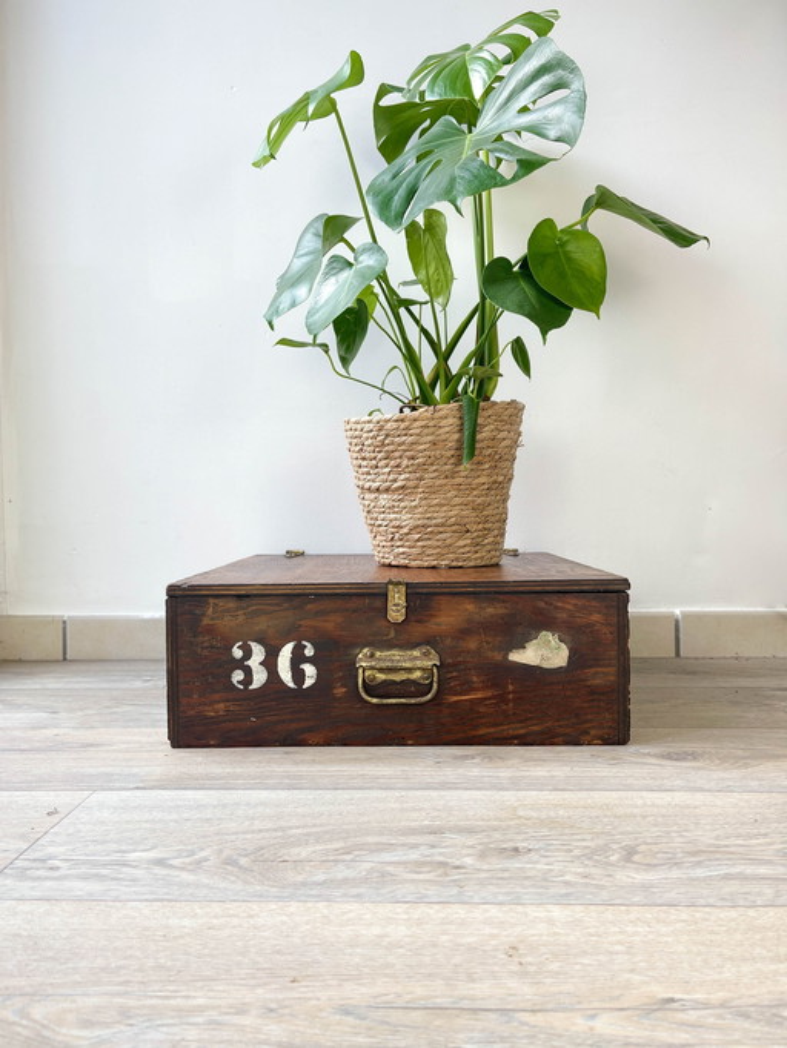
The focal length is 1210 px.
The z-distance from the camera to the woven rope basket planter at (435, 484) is 1.52 m.
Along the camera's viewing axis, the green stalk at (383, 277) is 1.54 m out.
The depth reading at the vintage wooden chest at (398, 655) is 1.39 m.
